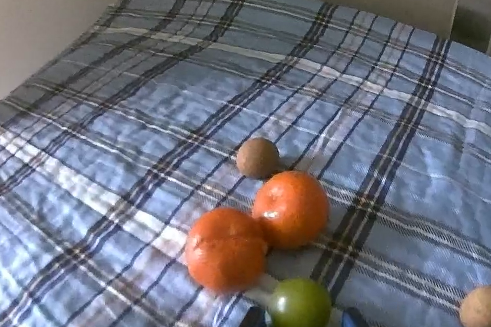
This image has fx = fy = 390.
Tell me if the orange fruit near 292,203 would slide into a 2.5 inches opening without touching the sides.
Yep.
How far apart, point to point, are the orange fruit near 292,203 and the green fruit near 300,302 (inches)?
1.9 inches.
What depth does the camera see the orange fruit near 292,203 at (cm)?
18.2 centimetres.
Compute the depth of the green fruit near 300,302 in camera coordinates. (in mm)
158 millimetres.
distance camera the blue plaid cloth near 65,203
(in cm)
21.6 centimetres.
